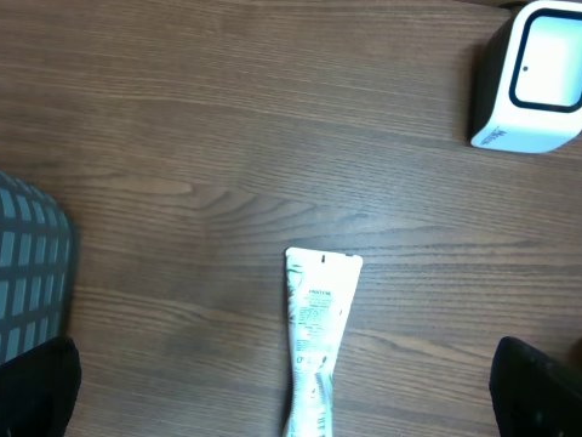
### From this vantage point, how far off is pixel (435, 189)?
around 42.4 cm

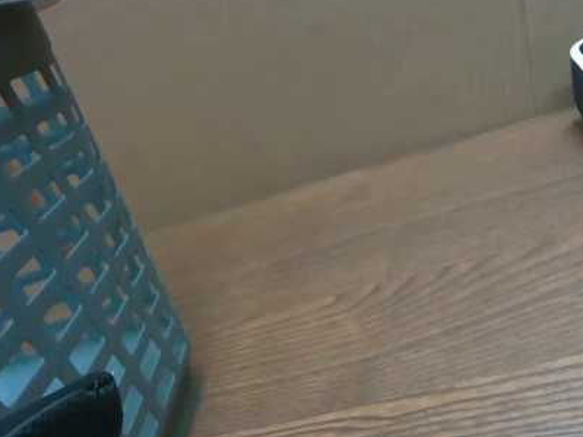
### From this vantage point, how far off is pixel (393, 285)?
around 38.6 cm

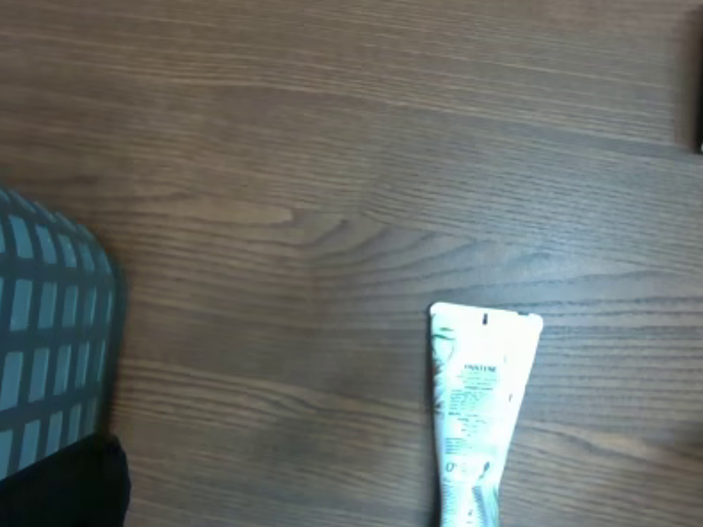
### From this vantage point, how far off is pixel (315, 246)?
around 42.3 cm

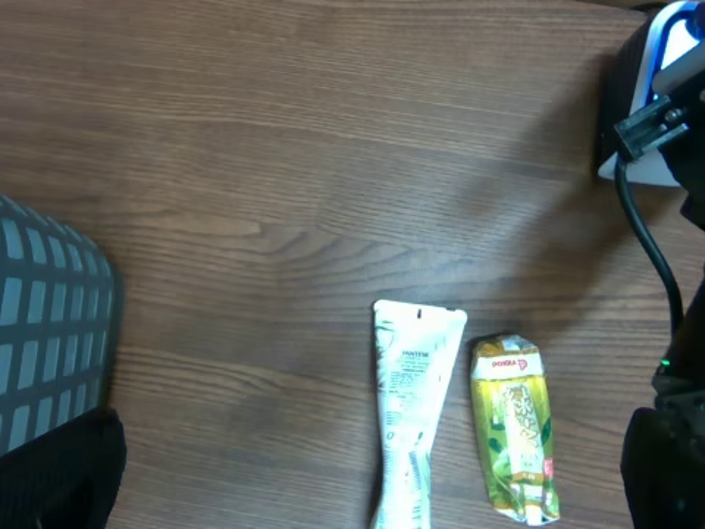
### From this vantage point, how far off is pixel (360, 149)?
around 42.6 cm

